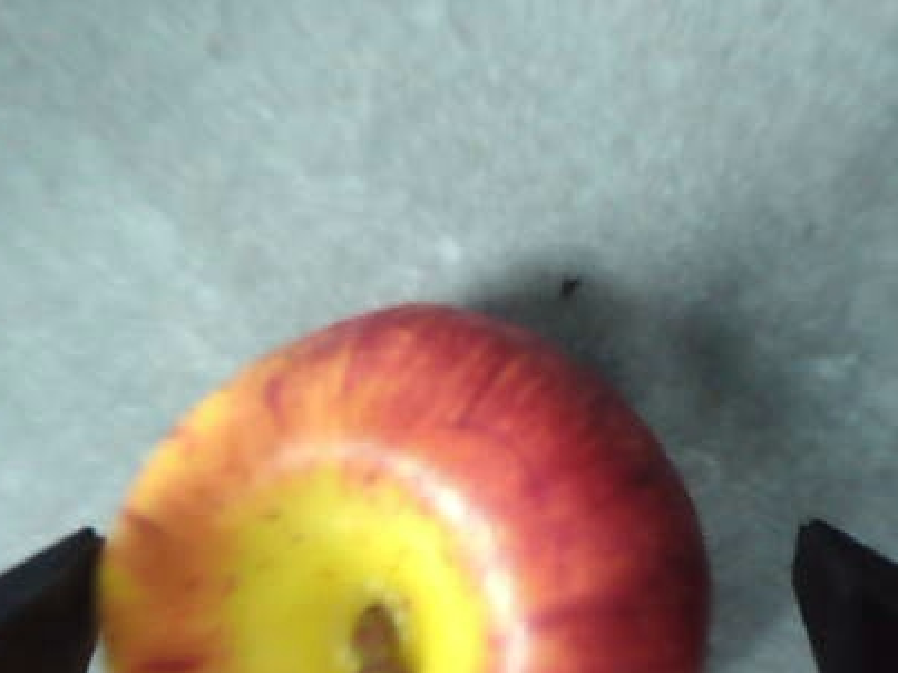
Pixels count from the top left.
### Would you say the apple at (x=408, y=613) is less than 4.3 centimetres from the gripper's fingertips?
Options: No | Yes
Yes

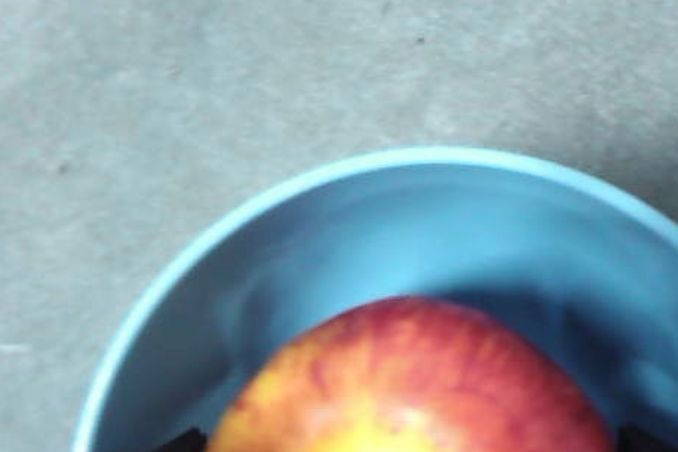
### Would you say the bowl at (x=416, y=217) is less than 10 centimetres from the gripper's fingertips?
Options: Yes | No
Yes

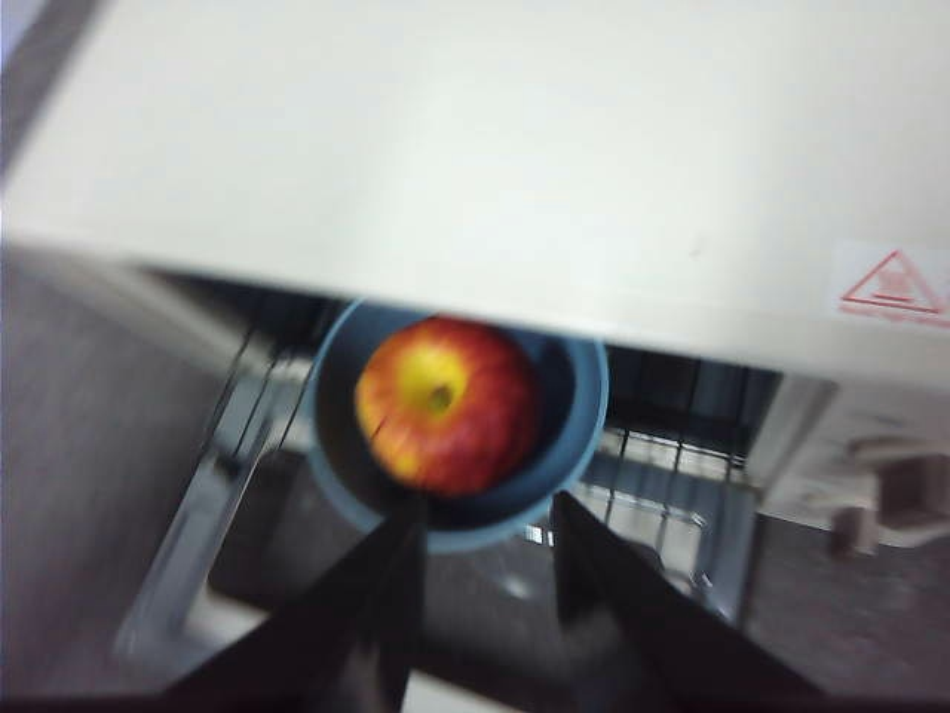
### Would you say the apple at (x=443, y=403) is less than 10 centimetres from the gripper's fingertips?
Options: Yes | No
No

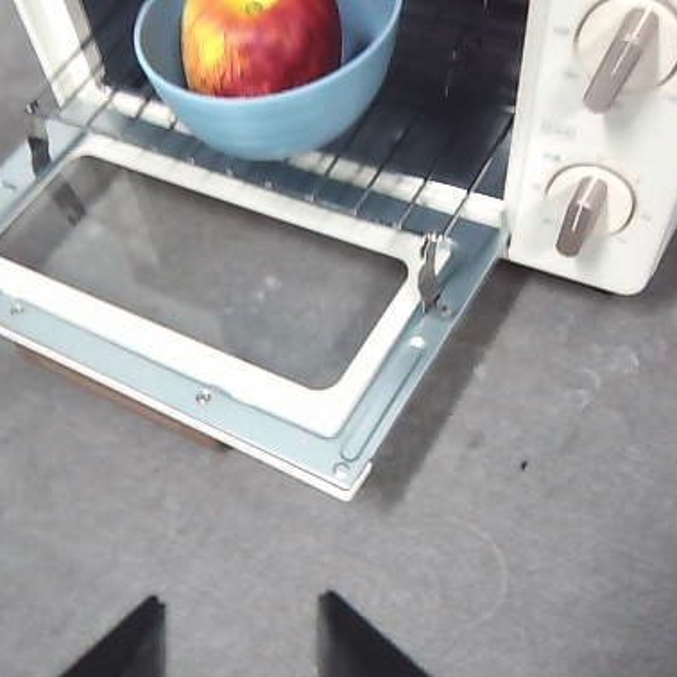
### Would you say the apple at (x=260, y=43) is less than 15 centimetres from the gripper's fingertips?
Options: Yes | No
No

